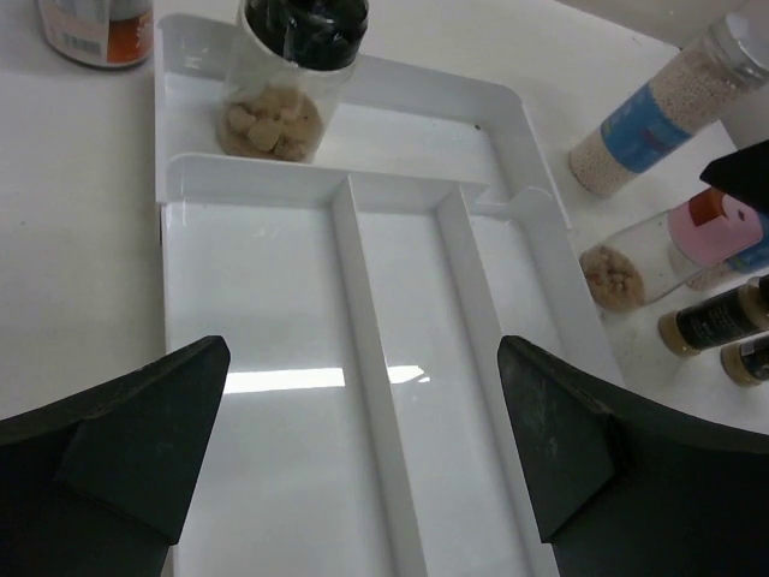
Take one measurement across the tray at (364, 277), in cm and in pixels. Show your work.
True size ≈ 26.6 cm
Edge pixels: (166, 295), (589, 295)
Size in the image = 589 − 166 = 423 px
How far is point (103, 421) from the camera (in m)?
0.086
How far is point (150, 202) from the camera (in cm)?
26.0
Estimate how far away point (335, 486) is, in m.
0.235
